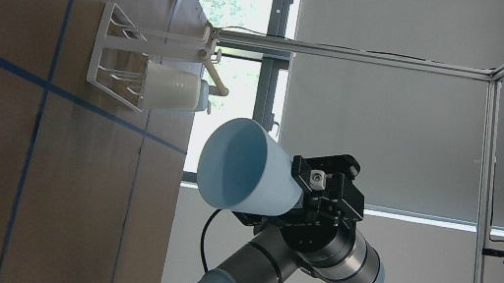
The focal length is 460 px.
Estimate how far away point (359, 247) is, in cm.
60.0
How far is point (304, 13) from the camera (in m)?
2.77
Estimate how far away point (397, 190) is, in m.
2.58
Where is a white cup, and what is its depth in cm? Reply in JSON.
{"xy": [170, 88], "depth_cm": 71.0}
